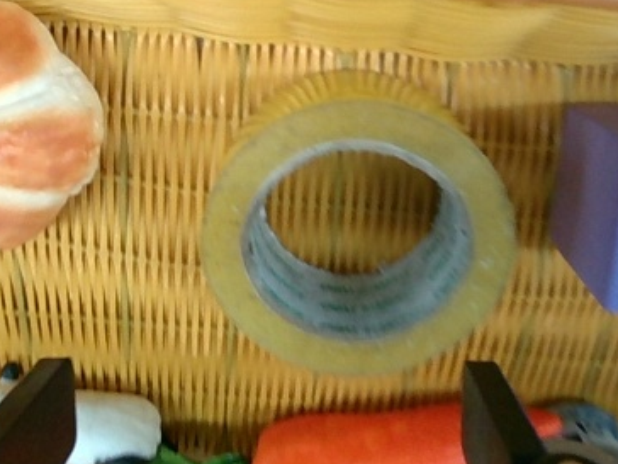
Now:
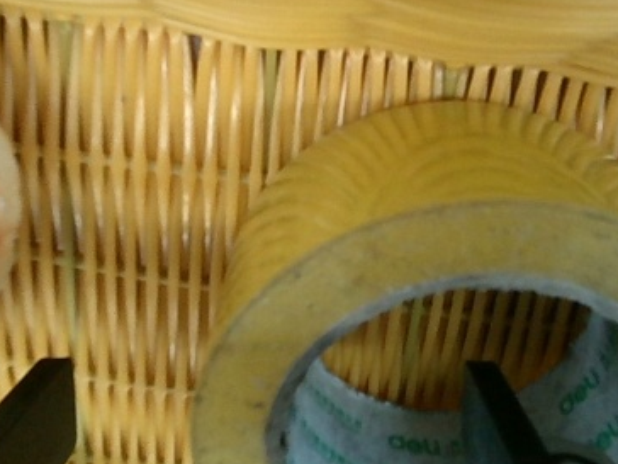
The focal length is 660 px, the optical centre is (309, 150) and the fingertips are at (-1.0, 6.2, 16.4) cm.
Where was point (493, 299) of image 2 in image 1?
[383, 195]
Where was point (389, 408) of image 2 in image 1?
[323, 272]
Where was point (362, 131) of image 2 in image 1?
[295, 89]
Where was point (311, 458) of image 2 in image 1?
[269, 275]
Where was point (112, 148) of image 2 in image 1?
[152, 105]
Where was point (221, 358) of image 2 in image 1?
[217, 194]
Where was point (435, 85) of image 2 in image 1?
[337, 63]
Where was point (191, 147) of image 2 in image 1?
[197, 103]
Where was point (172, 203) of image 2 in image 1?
[186, 138]
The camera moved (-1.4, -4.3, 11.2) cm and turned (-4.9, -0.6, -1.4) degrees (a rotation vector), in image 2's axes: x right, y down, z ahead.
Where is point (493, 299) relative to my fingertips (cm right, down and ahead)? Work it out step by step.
Same point in image 1: (383, 195)
Lens distortion: small
Corrected for the turn = (383, 195) rotated by (4.9, 0.6, 1.4) degrees = (389, 140)
Disparity in y = 140 − 299 = -159 px
Pixels from centre = 140 − 150 = -10 px
Depth = (focal length × move down − pixels from centre × move ahead) ÷ disparity = (660 × (-4.3) − (-10) × 11.2) ÷ (-159) = (-2838 − (-112)) ÷ (-159) = -2726 ÷ (-159) = 17.1 cm
Right of the camera = (x − centre x) × depth ÷ focal length = (493 − 309) × 17.1 ÷ 660 = 4.8 cm
Down from the camera = (y − centre y) × depth ÷ focal length = (299 − 150) × 17.1 ÷ 660 = 3.9 cm
Offset = (right, down, depth) − fingertips = (4.8, 3.9, 17.1) − (-1.0, 6.2, 16.4) = (5.8, -2.3, 0.7) cm
Between the fingers? no
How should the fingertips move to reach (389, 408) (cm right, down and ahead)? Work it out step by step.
Same point in image 1: (323, 272)
Lens distortion: small
Corrected for the turn = (323, 272) rotated by (4.9, 0.6, 1.4) degrees = (327, 215)
Disparity in y = 215 − 408 = -193 px
Pixels from centre = 215 − 150 = 65 px
Depth = (focal length × move down − pixels from centre × move ahead) ÷ disparity = (660 × (-4.3) − 65 × 11.2) ÷ (-193) = (-2838 − 728) ÷ (-193) = -3566 ÷ (-193) = 18.5 cm
Right of the camera = (x − centre x) × depth ÷ focal length = (389 − 309) × 18.5 ÷ 660 = 2.2 cm
Down from the camera = (y − centre y) × depth ÷ focal length = (408 − 150) × 18.5 ÷ 660 = 7.2 cm
Offset = (right, down, depth) − fingertips = (2.2, 7.2, 18.5) − (-1.0, 6.2, 16.4) = (3.2, 1.0, 2.1) cm
Between the fingers? no
